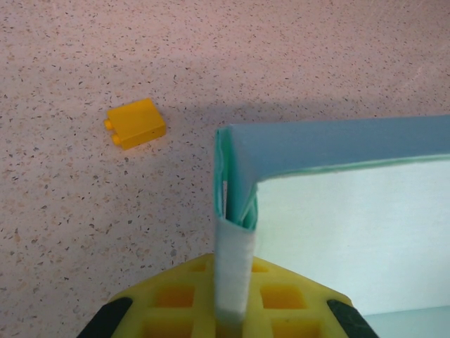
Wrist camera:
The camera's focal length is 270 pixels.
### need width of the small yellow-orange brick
~1.6 inches.

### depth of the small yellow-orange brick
~8.7 inches.

